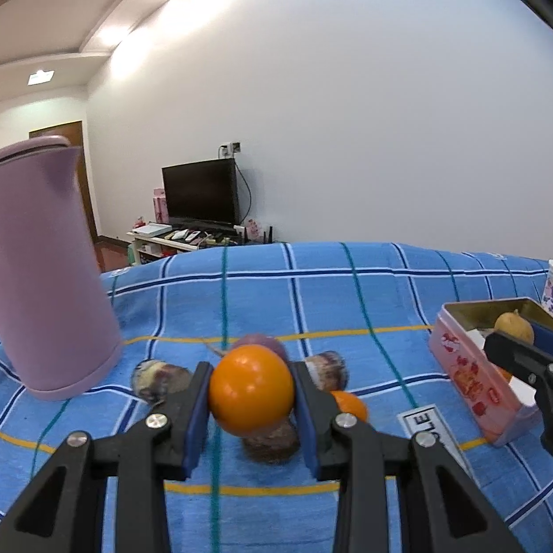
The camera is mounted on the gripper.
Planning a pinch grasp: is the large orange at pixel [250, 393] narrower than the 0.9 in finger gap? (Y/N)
N
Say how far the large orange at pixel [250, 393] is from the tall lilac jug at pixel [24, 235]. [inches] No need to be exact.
about 8 in
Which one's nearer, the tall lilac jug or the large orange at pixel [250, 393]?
the large orange
